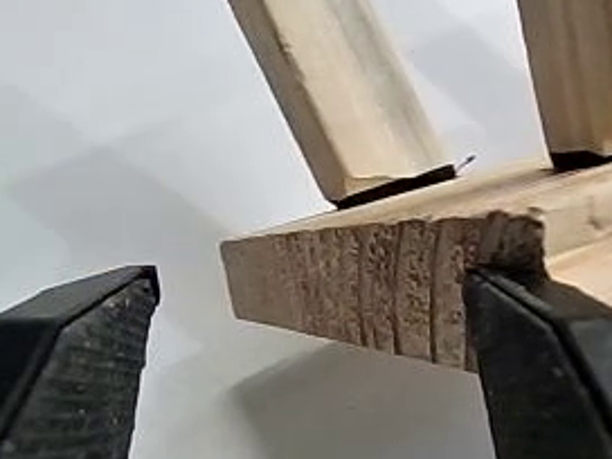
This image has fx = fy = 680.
1. At what distance from the camera does the point at (x=93, y=340) appear?
A) 0.017 meters
B) 0.078 meters
C) 0.008 meters
D) 0.036 meters
B) 0.078 meters
2. Find the difference in distance from the camera, the point at (x=374, y=172) versus the point at (x=86, y=300).
A) 0.376 meters
B) 0.236 meters
C) 0.148 meters
D) 0.093 meters
D) 0.093 meters
3. For this image, determine the depth of the point at (x=592, y=392).
A) 0.063 meters
B) 0.037 meters
A) 0.063 meters
4. What's the z-distance of the point at (x=595, y=264) from the camera?
A) 0.131 meters
B) 0.086 meters
B) 0.086 meters
